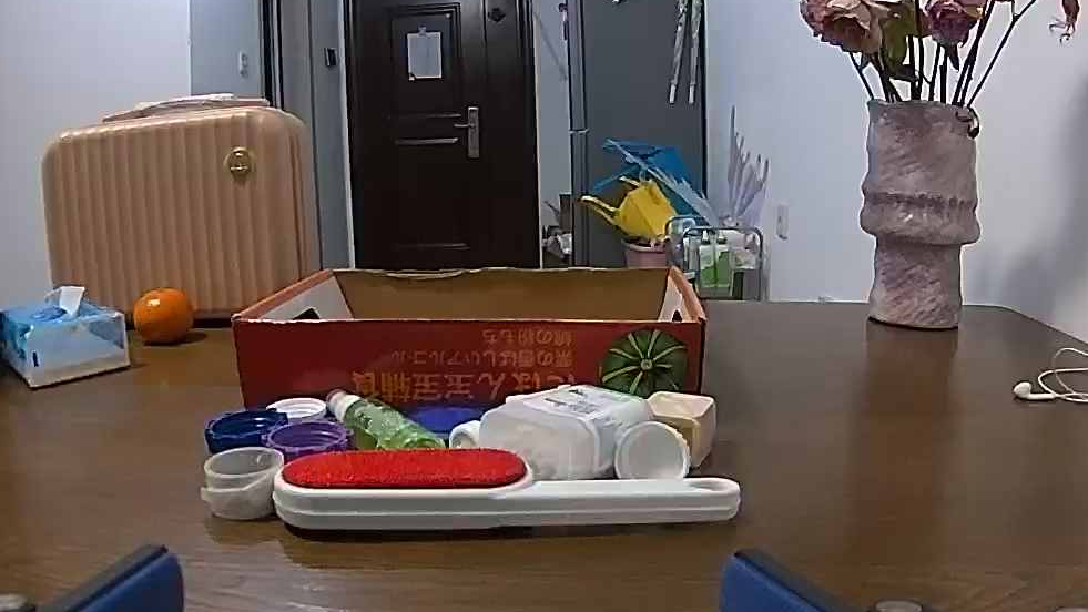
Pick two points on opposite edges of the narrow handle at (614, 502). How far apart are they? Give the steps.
Actual span: about 12.2 cm
Endpoints: (496, 506), (741, 498)
Span in pixels = sqrt((741 - 496)^2 + (506 - 498)^2) = 245 px
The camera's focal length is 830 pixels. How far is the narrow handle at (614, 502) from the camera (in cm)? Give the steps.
Distance = focal length * actual span / span in pixels = 830 * 12.2 / 245 = 41.3 cm
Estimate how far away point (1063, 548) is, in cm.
32.7
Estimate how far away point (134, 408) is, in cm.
61.1
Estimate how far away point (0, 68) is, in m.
2.939
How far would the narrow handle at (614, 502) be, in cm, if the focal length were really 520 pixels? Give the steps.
Distance = focal length * actual span / span in pixels = 520 * 12.2 / 245 = 25.9 cm
